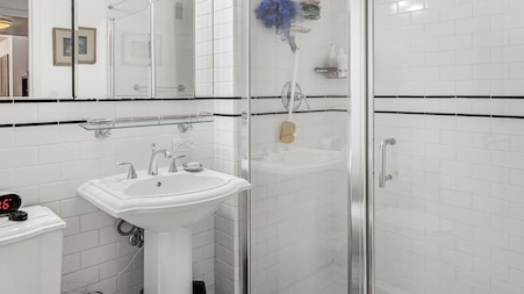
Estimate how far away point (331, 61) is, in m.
1.685
